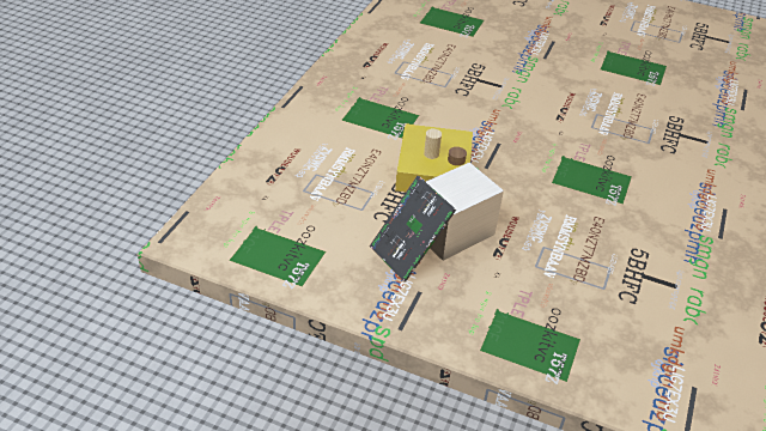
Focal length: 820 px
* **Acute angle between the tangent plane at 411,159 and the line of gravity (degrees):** 90
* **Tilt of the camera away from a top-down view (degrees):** 47
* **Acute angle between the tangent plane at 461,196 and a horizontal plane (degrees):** 0
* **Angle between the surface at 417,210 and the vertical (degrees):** 39
